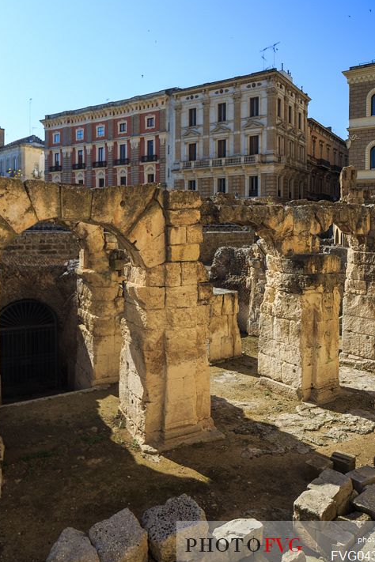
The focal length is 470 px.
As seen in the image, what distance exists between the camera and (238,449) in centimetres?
681

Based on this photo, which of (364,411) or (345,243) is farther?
(345,243)

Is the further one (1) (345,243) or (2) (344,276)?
(1) (345,243)

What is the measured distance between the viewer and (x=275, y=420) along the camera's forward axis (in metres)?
7.87

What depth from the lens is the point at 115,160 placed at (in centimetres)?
3701

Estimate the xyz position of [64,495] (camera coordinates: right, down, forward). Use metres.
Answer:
(-1.46, 2.56, 5.52)

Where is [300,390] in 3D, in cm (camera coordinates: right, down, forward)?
(211, 206, 869)

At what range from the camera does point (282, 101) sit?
30956 millimetres

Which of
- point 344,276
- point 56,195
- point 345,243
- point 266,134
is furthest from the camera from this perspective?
point 266,134

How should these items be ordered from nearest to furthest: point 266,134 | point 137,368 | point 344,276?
point 137,368 < point 344,276 < point 266,134

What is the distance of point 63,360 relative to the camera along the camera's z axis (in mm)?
11495

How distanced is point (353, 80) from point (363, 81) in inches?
22.8

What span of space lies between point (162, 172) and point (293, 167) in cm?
960

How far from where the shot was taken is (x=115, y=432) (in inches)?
284

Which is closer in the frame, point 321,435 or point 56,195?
point 56,195

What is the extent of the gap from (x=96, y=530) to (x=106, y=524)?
10 cm

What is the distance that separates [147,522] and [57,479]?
211 cm

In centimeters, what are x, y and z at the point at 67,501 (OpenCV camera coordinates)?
(-139, 257, 540)

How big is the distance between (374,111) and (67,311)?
21.9 m

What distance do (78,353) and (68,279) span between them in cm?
238

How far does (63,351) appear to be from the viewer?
11.5 meters

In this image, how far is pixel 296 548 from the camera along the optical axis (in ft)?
14.3

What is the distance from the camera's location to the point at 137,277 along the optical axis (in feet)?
22.6
